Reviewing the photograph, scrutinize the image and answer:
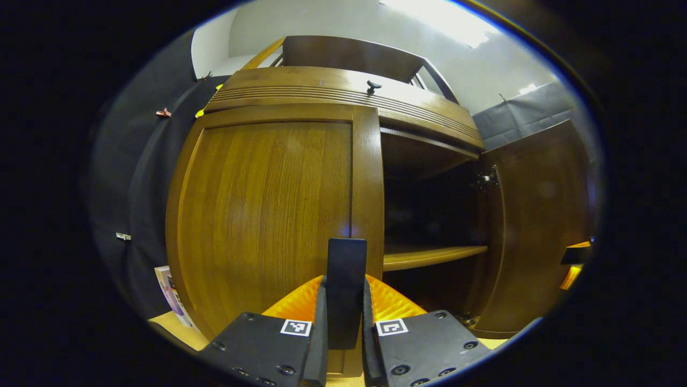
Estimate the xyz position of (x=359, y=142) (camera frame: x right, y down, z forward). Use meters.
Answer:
(0.022, -0.072, 0.195)

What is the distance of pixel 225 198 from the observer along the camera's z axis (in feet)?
0.544

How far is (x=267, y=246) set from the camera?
0.162m

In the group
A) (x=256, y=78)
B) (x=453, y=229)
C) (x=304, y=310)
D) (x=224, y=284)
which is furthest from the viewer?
(x=453, y=229)

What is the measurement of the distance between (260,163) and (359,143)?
0.393ft

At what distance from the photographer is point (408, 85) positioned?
0.902 ft

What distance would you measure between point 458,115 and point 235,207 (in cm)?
45.2

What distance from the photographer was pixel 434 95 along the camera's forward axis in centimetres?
28.4

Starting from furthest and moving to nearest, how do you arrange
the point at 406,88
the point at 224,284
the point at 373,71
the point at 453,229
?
the point at 373,71, the point at 453,229, the point at 406,88, the point at 224,284

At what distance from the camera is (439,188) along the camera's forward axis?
0.431 metres

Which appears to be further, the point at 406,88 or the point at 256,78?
the point at 406,88

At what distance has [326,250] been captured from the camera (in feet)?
0.555

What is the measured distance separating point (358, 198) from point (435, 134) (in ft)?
0.668

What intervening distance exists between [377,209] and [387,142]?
15.6 cm

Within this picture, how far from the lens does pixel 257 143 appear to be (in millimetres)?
183

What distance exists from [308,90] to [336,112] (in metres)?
0.083

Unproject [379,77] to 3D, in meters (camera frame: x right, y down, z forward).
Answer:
(0.079, -0.276, 0.267)

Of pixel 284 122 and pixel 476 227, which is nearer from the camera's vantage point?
pixel 284 122

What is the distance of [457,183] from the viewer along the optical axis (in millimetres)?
361

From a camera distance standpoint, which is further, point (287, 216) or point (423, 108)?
point (423, 108)

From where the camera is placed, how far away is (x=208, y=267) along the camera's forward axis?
0.145 metres

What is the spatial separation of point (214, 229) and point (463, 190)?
48.2 centimetres

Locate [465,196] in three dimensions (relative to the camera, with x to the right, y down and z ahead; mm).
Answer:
(295, 4, 334)
